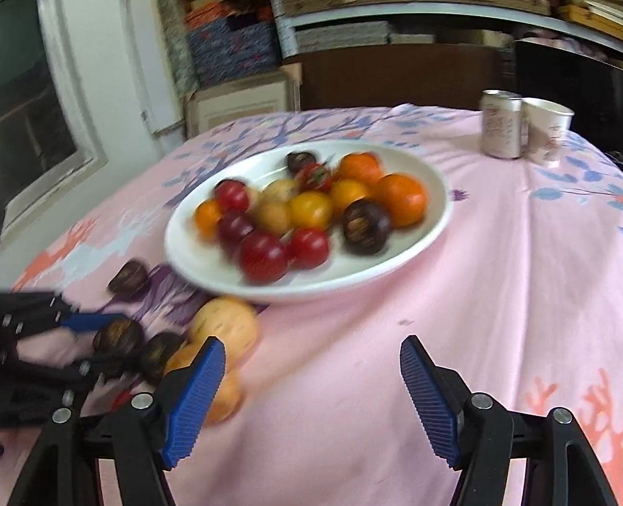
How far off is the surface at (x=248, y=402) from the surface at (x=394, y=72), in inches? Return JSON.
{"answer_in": 47.1}
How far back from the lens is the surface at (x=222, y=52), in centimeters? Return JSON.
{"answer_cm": 128.1}
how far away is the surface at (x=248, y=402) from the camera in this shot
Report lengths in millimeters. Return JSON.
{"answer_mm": 154}
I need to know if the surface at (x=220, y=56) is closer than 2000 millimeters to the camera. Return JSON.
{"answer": true}
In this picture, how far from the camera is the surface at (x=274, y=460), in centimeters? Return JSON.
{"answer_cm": 12.4}
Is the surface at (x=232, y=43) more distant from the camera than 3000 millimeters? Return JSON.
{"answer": false}
